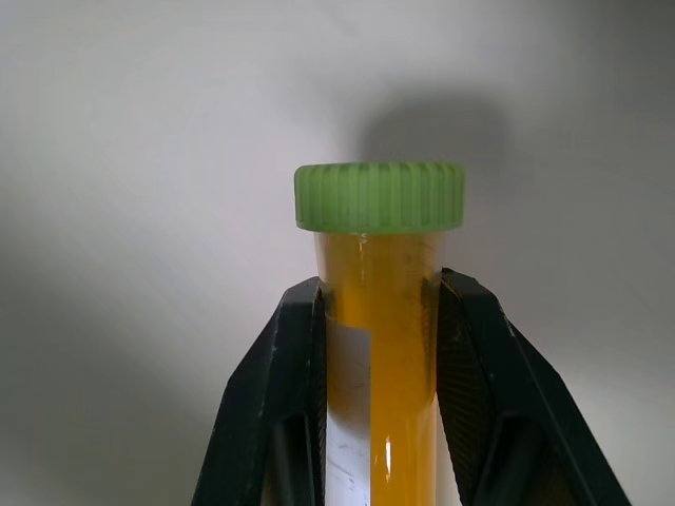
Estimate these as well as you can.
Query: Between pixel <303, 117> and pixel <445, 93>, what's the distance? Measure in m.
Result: 0.041
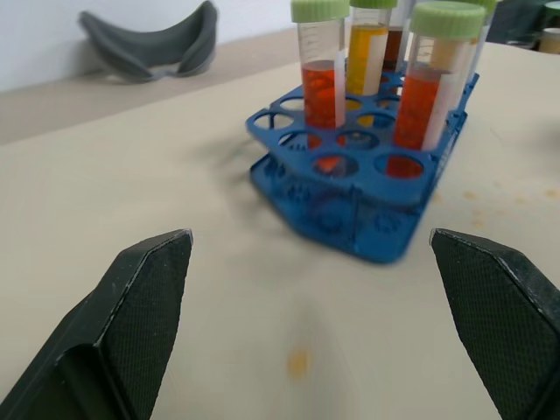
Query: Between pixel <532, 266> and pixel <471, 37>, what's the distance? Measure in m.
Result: 0.149
